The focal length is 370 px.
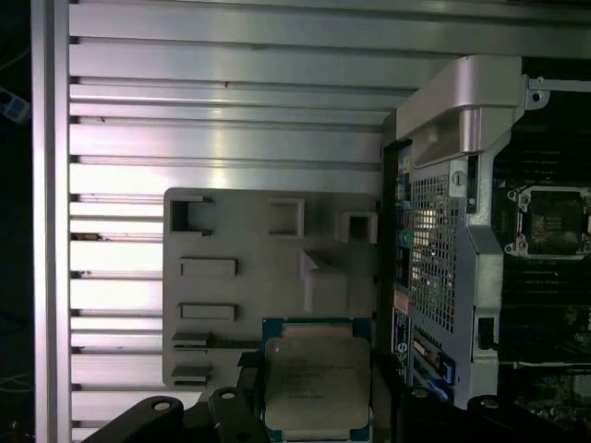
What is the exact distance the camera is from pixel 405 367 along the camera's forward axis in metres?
0.376

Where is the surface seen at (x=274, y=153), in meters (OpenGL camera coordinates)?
(-0.021, 0.075, -0.377)

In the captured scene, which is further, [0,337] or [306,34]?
[0,337]

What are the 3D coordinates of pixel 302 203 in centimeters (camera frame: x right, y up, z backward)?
(0.6, 2.1, -33.6)

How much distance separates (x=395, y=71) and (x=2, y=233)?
1.272 meters

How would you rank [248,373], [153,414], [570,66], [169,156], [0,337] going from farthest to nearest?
[0,337] > [169,156] > [570,66] > [248,373] > [153,414]

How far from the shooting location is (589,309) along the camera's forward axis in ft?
1.261

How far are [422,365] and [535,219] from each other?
0.192m

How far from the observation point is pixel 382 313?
1.231 feet

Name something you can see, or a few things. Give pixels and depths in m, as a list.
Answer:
- small square silver-topped cpu [317,383]: 0.142 m

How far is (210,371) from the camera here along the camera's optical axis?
37.8cm

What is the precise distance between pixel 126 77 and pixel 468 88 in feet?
1.052

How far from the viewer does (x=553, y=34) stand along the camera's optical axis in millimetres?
385

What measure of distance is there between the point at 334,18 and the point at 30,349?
131.9cm

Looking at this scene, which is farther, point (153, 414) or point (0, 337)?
point (0, 337)

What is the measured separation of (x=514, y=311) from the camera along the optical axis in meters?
0.380

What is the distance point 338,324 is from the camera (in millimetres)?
151

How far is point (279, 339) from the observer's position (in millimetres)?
141
